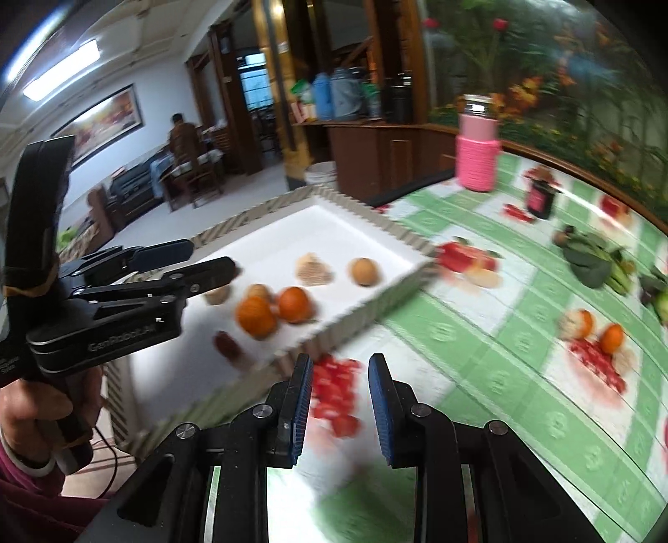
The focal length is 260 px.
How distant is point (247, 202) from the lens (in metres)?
2.452

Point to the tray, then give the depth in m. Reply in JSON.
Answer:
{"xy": [291, 233], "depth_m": 0.328}

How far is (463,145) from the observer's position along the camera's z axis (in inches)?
14.37

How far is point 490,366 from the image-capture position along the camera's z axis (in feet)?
0.587

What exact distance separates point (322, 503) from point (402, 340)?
14.3 centimetres

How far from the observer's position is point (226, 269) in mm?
154

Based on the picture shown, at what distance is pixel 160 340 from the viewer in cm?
9.3

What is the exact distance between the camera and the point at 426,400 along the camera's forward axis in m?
0.169

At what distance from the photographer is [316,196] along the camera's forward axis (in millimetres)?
362

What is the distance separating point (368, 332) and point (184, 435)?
177mm

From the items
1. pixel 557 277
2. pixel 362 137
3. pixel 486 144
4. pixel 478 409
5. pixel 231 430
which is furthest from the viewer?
pixel 362 137

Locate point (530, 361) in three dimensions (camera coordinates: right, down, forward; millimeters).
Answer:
(168, 56, 172)

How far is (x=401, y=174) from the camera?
1372 millimetres

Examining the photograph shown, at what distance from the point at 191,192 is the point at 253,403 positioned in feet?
11.236

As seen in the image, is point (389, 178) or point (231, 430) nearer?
point (231, 430)

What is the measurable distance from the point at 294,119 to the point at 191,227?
1494 mm

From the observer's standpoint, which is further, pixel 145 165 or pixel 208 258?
pixel 145 165

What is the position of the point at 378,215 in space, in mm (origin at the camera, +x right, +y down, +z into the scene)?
(48, -92, 279)
